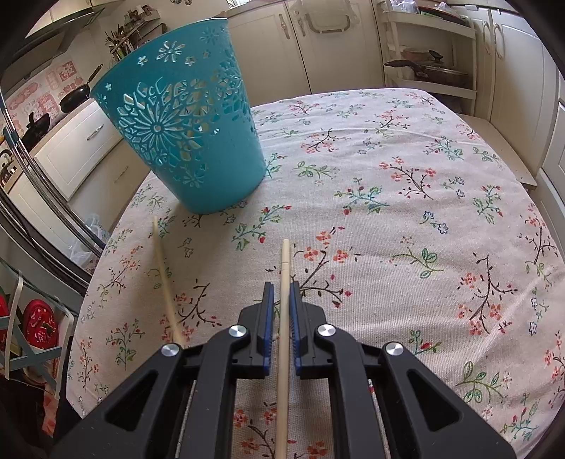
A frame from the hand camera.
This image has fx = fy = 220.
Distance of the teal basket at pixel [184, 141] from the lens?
13.3 cm
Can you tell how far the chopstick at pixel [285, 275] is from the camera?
13.4 cm
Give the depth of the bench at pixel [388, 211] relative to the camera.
14.4 cm
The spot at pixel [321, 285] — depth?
12.7 cm
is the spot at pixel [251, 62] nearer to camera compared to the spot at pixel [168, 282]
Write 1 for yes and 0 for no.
0
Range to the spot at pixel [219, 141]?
14.8 cm
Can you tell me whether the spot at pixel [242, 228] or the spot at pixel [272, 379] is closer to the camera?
the spot at pixel [272, 379]
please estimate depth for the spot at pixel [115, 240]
22.2 cm
